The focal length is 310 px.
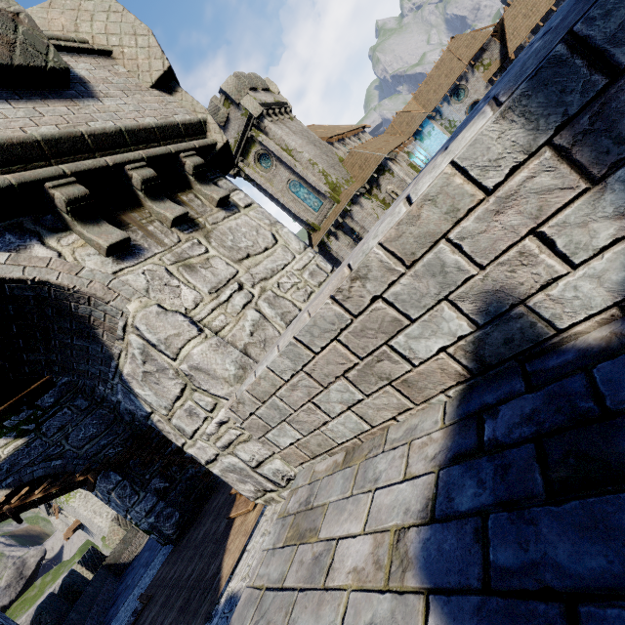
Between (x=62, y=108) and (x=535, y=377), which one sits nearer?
(x=535, y=377)

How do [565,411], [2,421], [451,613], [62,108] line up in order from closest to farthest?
[451,613] → [565,411] → [62,108] → [2,421]

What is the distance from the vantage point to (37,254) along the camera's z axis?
3.15 metres

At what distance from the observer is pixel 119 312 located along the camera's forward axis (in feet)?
10.8

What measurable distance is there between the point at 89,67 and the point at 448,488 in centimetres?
673

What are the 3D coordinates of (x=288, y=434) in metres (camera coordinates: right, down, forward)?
(-0.23, 1.14, 2.94)

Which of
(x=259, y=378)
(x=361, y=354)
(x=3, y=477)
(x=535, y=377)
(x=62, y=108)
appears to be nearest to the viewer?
(x=535, y=377)

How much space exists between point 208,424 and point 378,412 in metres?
2.50

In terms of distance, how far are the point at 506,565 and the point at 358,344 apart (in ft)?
3.96

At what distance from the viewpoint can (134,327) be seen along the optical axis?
132 inches

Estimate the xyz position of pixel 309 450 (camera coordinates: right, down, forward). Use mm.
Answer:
(-32, 1308, 2959)

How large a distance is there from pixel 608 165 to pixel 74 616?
1532 centimetres

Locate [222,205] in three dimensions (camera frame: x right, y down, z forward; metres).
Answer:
(-1.49, -1.76, 5.15)

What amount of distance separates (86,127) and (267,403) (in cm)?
407

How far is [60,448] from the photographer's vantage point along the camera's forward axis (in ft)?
27.9

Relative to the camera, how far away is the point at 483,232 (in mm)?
1383

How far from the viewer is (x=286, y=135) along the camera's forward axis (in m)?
27.9

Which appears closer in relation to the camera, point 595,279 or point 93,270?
point 595,279

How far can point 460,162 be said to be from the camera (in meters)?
1.28

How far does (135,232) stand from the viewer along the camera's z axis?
393 cm

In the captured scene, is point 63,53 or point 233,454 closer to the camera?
point 233,454

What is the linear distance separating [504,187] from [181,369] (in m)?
3.31

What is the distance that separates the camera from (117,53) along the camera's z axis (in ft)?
16.8
